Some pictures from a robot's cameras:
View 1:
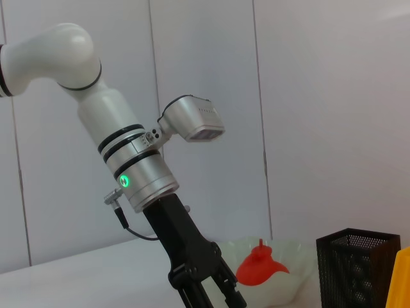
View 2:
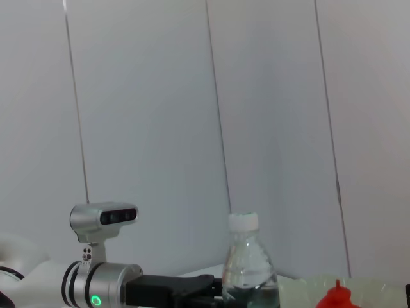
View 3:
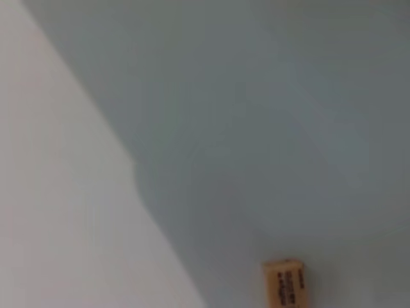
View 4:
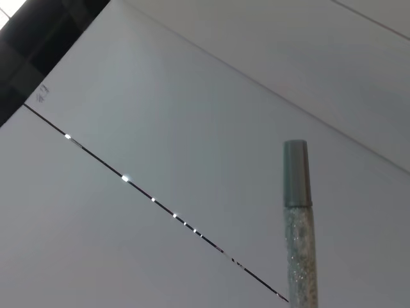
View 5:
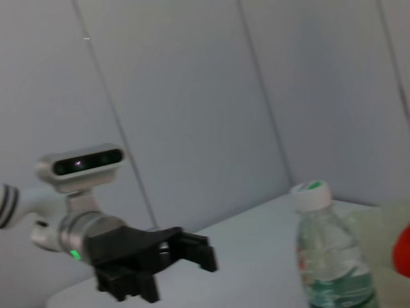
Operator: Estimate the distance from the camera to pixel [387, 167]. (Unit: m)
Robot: approximately 0.668 m
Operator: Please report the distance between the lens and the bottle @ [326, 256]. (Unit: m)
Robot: approximately 0.318 m
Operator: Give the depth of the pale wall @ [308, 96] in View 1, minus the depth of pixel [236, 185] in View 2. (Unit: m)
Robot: -0.334 m
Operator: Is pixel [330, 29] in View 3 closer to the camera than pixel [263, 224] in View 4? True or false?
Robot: true
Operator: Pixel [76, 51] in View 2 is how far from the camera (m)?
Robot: approximately 0.886 m
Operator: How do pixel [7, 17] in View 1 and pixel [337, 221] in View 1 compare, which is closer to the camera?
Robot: pixel [337, 221] in View 1
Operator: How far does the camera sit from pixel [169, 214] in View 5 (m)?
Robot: approximately 0.879 m
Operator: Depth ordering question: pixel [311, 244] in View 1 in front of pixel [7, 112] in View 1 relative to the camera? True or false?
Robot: true
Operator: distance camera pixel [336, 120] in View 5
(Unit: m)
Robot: approximately 0.743 m
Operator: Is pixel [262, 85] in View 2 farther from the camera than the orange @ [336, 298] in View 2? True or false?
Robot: true
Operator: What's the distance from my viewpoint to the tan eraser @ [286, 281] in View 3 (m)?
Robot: approximately 0.207 m
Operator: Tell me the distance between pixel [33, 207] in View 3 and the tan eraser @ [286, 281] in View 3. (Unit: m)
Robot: approximately 0.141 m
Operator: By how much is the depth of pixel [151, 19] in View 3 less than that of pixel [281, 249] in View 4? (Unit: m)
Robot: 0.599 m
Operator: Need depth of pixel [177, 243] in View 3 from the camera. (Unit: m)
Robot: approximately 0.214 m
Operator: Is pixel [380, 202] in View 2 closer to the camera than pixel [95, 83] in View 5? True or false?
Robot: true
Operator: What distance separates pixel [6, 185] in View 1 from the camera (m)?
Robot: approximately 0.849 m
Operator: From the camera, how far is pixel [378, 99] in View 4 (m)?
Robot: approximately 0.643 m
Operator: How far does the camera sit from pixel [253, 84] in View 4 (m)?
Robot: approximately 0.916 m
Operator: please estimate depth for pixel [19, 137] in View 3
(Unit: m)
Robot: approximately 0.210 m
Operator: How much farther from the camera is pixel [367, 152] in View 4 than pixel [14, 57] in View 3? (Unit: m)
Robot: 0.632 m
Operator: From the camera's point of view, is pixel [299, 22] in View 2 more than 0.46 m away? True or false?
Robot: true
